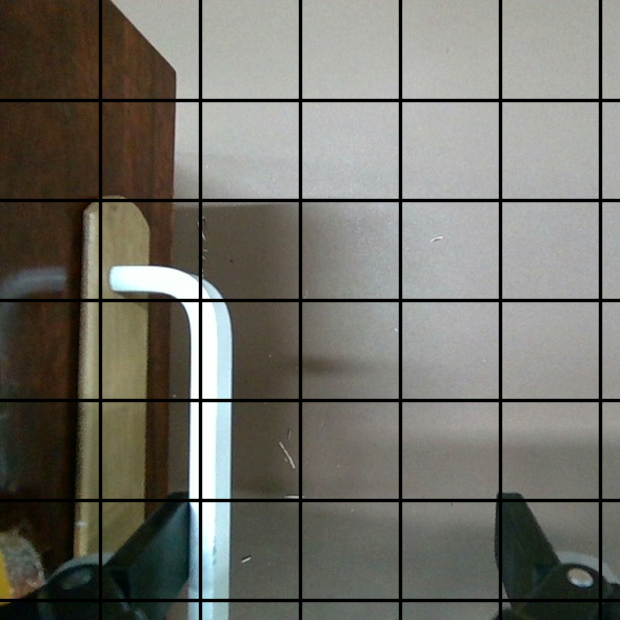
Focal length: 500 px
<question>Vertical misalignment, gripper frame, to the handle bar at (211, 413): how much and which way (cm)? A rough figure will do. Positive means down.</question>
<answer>-4</answer>
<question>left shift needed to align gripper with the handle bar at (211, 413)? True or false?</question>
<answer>True</answer>
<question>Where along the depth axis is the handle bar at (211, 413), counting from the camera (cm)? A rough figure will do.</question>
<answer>14</answer>
